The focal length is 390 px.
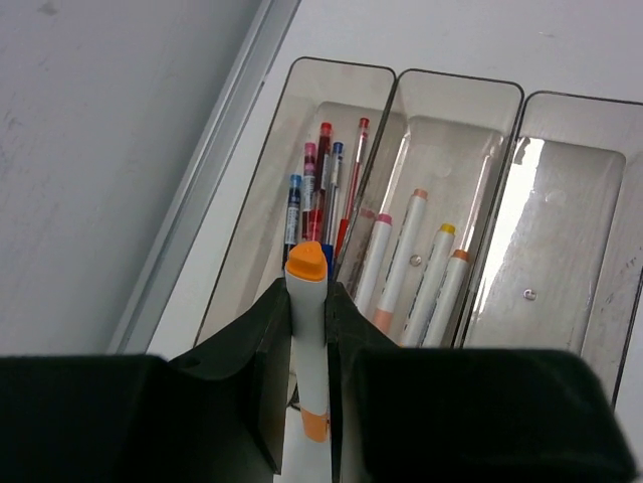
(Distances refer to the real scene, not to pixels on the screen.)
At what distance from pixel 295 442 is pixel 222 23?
1.249 ft

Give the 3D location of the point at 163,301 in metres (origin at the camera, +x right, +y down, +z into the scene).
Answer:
(-0.150, 0.055, 0.364)

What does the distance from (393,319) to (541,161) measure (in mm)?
155

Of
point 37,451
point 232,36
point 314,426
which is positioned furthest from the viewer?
point 232,36

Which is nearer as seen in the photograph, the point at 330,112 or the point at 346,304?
the point at 346,304

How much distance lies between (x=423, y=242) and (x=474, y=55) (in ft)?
0.51

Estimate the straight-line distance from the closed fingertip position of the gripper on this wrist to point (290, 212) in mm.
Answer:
171

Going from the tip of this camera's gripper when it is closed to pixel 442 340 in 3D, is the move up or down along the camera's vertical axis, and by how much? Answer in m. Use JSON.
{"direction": "down", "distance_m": 0.050}

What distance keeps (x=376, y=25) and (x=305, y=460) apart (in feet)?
1.17

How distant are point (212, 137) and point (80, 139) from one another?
0.12 m

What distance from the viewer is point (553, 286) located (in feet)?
0.86

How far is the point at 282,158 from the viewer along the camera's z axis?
33.3 cm

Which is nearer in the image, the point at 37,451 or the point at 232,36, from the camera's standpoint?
the point at 37,451

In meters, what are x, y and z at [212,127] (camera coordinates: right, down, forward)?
(-0.112, -0.113, 0.388)

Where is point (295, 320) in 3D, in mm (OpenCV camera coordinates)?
(-10, 26, 132)

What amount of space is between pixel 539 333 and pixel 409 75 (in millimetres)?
191

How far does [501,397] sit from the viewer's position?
0.102ft

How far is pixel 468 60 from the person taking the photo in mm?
309

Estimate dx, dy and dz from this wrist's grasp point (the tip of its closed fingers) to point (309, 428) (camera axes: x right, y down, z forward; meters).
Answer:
(0.000, 0.068, 0.034)

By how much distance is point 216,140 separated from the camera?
1.280 ft

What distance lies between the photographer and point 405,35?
329mm

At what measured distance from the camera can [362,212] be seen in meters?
0.29

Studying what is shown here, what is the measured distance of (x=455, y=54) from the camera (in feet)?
1.03

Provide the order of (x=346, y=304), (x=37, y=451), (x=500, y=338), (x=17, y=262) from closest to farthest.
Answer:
(x=37, y=451), (x=346, y=304), (x=500, y=338), (x=17, y=262)

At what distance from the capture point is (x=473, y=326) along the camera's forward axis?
273 millimetres

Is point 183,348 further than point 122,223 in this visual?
No

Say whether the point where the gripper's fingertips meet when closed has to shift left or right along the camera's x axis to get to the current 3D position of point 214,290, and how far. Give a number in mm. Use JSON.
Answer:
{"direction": "left", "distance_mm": 79}
